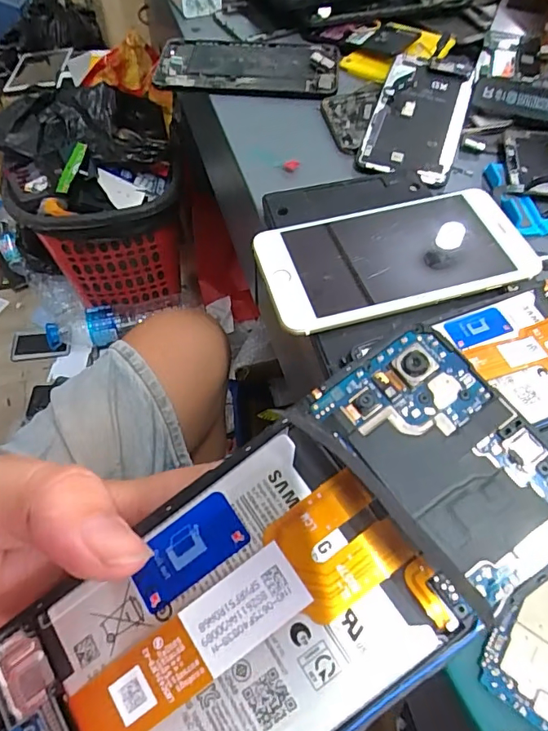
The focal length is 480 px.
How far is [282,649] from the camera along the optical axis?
0.402 feet

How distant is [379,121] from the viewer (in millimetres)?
368

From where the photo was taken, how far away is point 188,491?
14.0 centimetres

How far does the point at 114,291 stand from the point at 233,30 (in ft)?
2.236

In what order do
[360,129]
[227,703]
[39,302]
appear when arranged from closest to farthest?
[227,703] < [360,129] < [39,302]

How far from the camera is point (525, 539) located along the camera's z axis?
0.122 m

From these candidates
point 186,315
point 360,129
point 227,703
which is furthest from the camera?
point 186,315

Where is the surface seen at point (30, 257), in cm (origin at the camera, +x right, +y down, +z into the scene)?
(-53.9, -23.9, 107.2)

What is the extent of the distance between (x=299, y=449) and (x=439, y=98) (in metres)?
0.357

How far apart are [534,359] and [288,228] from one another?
15.3cm

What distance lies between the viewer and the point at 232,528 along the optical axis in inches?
5.28

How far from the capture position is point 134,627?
0.427 ft

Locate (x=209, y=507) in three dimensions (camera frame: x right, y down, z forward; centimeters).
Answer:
(-1.8, 4.0, 13.7)

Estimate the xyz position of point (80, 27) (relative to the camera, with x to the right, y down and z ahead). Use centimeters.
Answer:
(-66.0, -115.2, 165.0)

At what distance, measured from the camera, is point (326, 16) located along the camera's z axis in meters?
0.436

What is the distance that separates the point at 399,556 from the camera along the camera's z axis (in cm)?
12.5

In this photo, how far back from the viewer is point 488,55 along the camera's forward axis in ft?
1.318

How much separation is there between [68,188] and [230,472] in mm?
870

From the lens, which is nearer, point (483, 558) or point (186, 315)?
point (483, 558)

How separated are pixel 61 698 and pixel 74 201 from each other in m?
0.868

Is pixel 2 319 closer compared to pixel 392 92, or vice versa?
pixel 392 92

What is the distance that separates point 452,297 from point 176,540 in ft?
0.666
